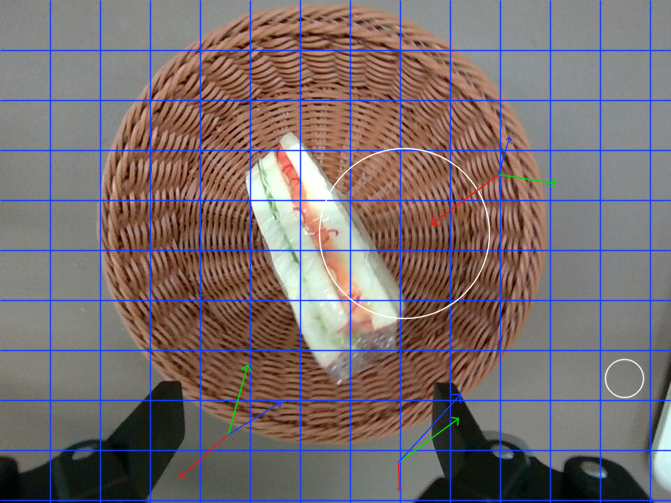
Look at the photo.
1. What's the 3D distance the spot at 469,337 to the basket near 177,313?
It's about 22 centimetres.
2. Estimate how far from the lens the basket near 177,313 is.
Roughly 32 centimetres from the viewpoint.
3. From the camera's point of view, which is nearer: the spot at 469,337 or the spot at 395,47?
The spot at 395,47 is closer to the camera.
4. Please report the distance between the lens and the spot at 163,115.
The depth is 27 centimetres.
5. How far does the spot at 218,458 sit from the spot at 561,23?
I'd say 44 centimetres.
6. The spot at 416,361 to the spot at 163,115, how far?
roughly 25 centimetres
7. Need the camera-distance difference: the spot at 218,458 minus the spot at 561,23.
9 centimetres behind.
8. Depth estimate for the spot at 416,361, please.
Maybe 32 centimetres.
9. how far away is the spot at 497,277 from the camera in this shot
Close to 29 centimetres.
